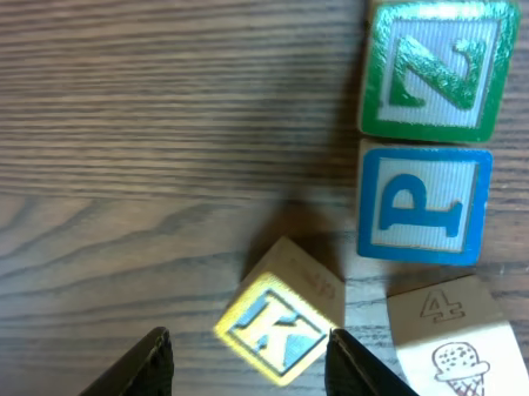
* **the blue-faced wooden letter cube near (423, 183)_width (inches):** 1
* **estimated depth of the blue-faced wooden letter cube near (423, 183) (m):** 0.09
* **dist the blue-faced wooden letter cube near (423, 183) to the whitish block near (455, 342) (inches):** 2
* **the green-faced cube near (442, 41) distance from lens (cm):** 8
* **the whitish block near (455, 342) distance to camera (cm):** 10
